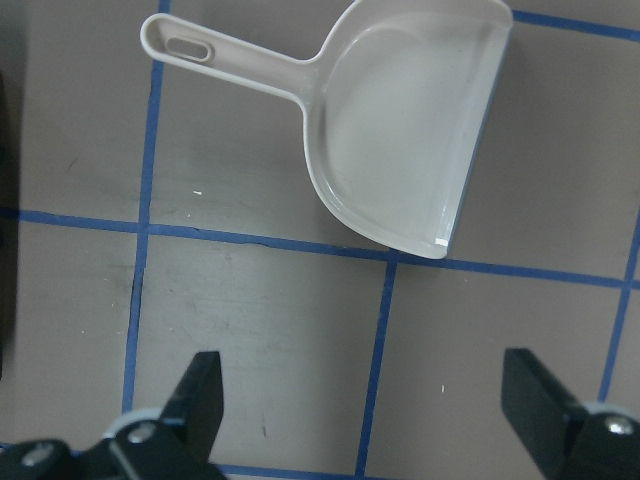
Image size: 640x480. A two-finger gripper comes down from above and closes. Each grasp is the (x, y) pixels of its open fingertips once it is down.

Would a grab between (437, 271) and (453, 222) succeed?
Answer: No

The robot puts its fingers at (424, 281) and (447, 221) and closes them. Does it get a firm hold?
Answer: No

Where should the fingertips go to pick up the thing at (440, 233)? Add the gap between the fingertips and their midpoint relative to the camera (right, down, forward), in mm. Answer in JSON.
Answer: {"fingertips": [[361, 259], [386, 197]], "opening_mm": 61, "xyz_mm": [42, -9, 422]}

